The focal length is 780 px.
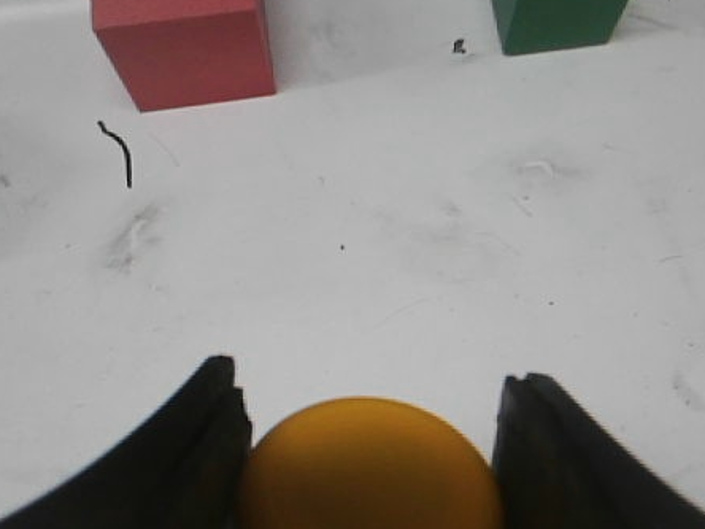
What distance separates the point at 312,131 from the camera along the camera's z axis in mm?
337

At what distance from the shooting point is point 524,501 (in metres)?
0.105

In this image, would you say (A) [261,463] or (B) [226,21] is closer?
(A) [261,463]

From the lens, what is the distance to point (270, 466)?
109 millimetres

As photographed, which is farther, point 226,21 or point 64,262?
point 64,262

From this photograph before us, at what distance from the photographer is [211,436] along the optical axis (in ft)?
0.324

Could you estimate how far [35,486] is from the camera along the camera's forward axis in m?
0.291

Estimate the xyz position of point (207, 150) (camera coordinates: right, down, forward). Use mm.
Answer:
(-62, -49, 335)

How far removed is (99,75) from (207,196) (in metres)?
0.077

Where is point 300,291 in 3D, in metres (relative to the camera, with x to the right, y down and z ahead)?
(-0.021, 0.011, 0.313)

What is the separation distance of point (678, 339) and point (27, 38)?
1.004ft

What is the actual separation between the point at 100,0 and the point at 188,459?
0.790ft

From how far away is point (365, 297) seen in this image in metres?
0.312

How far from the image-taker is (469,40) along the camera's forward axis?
349 mm

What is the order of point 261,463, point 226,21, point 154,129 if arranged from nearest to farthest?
point 261,463 < point 226,21 < point 154,129

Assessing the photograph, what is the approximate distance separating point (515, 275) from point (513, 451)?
20.8 cm

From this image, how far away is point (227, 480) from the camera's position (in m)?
0.108

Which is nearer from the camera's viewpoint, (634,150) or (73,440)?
(73,440)

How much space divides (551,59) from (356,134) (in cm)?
9.5

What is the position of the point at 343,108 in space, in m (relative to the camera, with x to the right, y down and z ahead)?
(-0.004, -0.068, 0.340)

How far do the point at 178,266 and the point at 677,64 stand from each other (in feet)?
0.770

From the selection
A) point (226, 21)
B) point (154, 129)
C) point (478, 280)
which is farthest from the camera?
point (154, 129)

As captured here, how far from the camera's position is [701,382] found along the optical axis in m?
0.296
